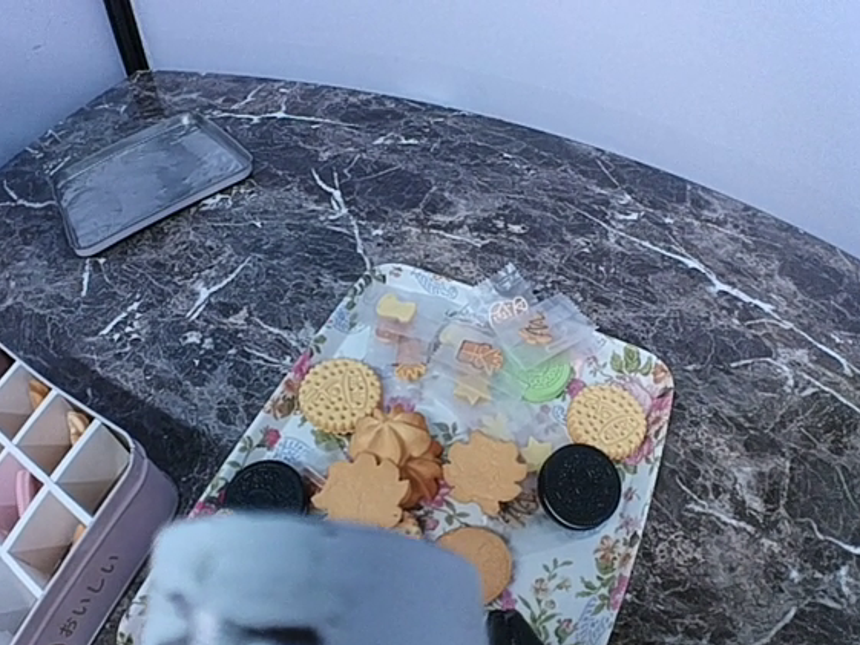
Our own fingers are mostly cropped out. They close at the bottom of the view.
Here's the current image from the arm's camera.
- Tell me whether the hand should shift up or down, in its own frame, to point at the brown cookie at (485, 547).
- down
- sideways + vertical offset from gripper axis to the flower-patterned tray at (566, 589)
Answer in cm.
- right by 8.6 cm / down by 11.2 cm
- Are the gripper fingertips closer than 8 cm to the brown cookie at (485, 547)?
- nope
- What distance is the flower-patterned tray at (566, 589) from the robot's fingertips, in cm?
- about 17.5 cm
